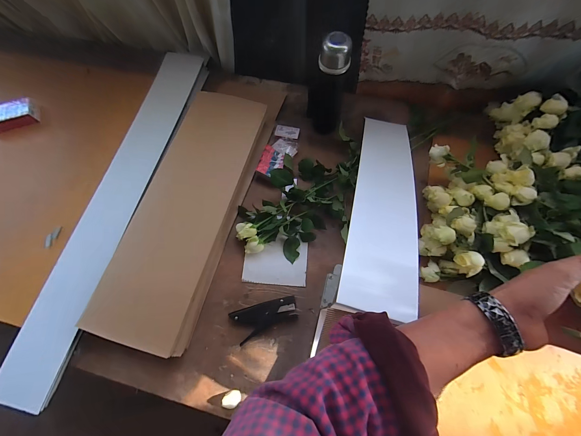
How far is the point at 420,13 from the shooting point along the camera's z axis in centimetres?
56.3

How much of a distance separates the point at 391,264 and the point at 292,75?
0.656m

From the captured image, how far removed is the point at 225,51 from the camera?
2.570 ft

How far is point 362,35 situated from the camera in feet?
2.085

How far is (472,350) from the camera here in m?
0.255

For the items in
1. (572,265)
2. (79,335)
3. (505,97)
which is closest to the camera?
(572,265)

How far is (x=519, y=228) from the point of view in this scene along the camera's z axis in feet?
1.591

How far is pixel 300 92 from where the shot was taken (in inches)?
31.05

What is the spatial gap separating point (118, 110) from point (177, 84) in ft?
0.891

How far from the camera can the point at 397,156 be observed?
611 millimetres

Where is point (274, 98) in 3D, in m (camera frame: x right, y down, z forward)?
(-0.049, -0.370, 0.791)

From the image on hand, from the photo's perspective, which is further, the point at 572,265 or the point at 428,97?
the point at 428,97

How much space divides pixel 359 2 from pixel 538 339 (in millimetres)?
698

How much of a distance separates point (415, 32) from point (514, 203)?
1.475ft

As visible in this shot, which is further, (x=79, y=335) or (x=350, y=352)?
(x=79, y=335)

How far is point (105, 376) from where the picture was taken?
55.6 centimetres

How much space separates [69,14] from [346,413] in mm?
1289

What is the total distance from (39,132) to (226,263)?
0.795m

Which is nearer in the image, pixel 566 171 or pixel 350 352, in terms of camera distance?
pixel 350 352

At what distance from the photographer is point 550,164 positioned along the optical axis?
1.848 feet

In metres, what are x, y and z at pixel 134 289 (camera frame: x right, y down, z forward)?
(-0.360, 0.165, 0.589)

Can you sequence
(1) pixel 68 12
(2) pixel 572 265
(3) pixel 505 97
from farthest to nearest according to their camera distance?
1. (1) pixel 68 12
2. (3) pixel 505 97
3. (2) pixel 572 265

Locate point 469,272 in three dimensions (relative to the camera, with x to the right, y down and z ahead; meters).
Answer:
(0.374, 0.113, 0.531)
